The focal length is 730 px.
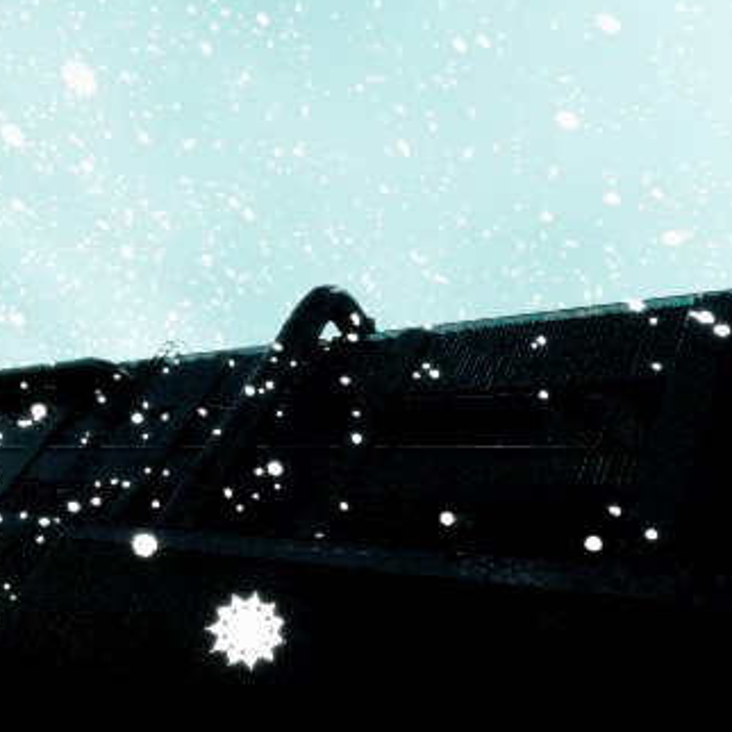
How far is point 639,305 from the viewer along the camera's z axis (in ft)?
28.5

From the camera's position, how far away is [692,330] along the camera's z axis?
49.7 feet

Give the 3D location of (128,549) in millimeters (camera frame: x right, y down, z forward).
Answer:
(-2100, 1665, 6499)

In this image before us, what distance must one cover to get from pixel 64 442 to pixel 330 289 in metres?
13.1

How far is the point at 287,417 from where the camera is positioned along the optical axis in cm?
2153

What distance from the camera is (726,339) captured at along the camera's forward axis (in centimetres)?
1448

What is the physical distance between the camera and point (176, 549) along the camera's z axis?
6062 mm

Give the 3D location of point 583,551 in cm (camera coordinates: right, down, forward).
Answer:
(404, 342, 1276)

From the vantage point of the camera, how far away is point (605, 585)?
3584 millimetres

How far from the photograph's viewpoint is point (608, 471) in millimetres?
13826

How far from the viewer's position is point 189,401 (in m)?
24.7

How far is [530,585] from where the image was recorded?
12.6ft

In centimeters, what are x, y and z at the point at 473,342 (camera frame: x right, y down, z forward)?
(290, -51, 1923)
